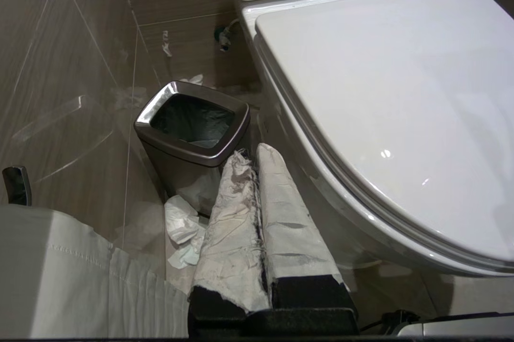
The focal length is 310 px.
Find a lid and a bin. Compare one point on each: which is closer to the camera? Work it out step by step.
Lid: pixel (399, 71), depth ~ 43.5 cm
Bin: pixel (192, 122), depth ~ 73.3 cm
Depths: 43.5 < 73.3
Closer: lid
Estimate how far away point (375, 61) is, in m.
0.45
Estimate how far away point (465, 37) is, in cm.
46.1
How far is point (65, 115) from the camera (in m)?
0.37
